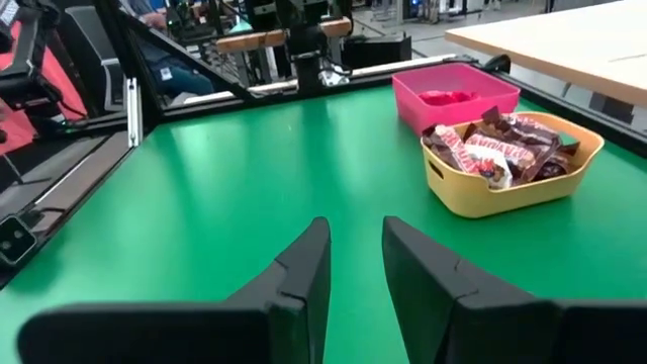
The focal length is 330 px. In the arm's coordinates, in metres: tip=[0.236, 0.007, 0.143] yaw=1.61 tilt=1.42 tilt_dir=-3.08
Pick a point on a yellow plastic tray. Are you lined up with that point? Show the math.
Yellow plastic tray: at (472, 201)
Where the gripper would land if lowered straight down: below the image
Error right in the image ≈ 0.116 m
Error up in the image ≈ 0.175 m
Image right, in the arm's axes = (cos(yaw), sin(yaw)) = (cos(1.61), sin(1.61)) = (-0.039, 0.999)
Image up, in the arm's axes = (-sin(yaw), cos(yaw)) = (-0.999, -0.039)
Move = error right × image right + error up × image up = 0.116 × (-0.039, 0.999) + 0.175 × (-0.999, -0.039) = (-0.179, 0.109) m
New position = tip + move = (0.236, 0.007) + (-0.179, 0.109) = (0.057, 0.116) m
Distance to move = √((-0.179)² + 0.109²) = 0.210 m
Lined up (within 0.02 m)? 0.210 ≥ 0.02, so no
